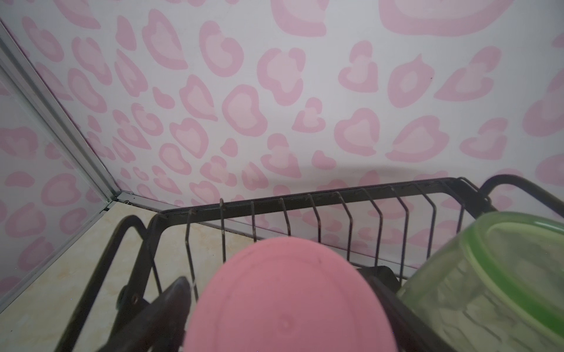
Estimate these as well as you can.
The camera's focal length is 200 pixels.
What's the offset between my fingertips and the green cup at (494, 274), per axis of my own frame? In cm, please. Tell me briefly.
You'd move 8.9 cm right, 1.9 cm up and 0.8 cm back.
